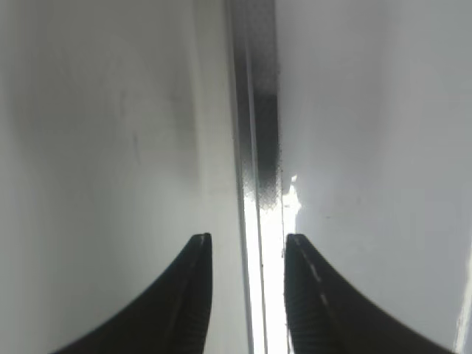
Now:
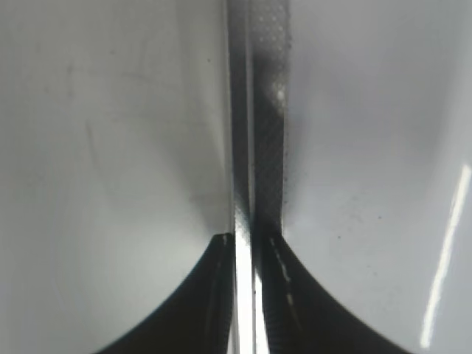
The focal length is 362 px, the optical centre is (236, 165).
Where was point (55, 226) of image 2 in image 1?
[115, 208]
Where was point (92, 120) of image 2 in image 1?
[144, 128]
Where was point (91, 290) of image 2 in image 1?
[139, 261]
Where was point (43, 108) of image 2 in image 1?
[111, 121]
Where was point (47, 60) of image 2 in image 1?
[116, 87]
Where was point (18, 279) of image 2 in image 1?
[86, 252]
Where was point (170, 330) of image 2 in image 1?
on the gripper
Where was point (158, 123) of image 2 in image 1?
[191, 129]
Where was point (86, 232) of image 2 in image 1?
[137, 213]
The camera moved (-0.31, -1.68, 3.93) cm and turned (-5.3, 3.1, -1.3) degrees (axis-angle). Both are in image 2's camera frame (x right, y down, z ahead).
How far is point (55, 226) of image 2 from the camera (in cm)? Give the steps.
Same point in image 1: (115, 208)
Lens distortion: small
Corrected for the turn = (115, 208) rotated by (5.3, -3.1, 1.3) degrees = (93, 172)
Shift in y = 172 - 226 = -54 px
Pixels from centre = 172 - 165 = 7 px
Depth = (focal length * move down - pixels from centre * move ahead) / shift = (362 * (-1.68) - 7 * 3.93) / (-54) = (-608.16 - 27.51) / (-54) = -635.67 / (-54) = 11.8 cm
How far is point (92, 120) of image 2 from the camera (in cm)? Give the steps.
Same point in image 1: (144, 128)
Lens distortion: small
Corrected for the turn = (144, 128) rotated by (5.3, -3.1, 1.3) degrees = (123, 91)
Shift in x = 123 - 92 = 31 px
Pixels from centre = 123 - 236 = -113 px
Depth = (focal length * move right - pixels from centre * move ahead) / shift = (362 * (-0.31) - (-113) * 3.93) / 31 = (-112.22 - (-444.09)) / 31 = 331.87 / 31 = 10.7 cm
